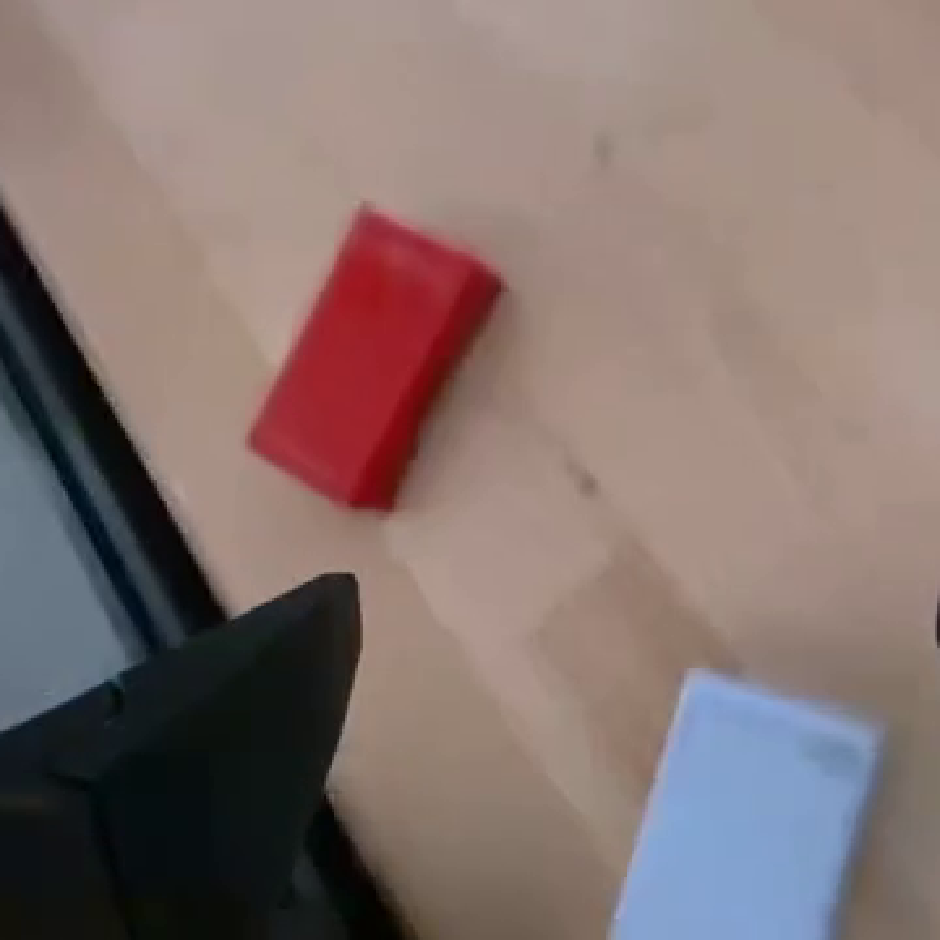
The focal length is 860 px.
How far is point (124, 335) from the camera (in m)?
0.242
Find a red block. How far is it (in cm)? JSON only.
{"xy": [408, 296], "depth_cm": 18.8}
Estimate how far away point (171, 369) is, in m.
0.233
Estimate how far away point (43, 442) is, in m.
0.243
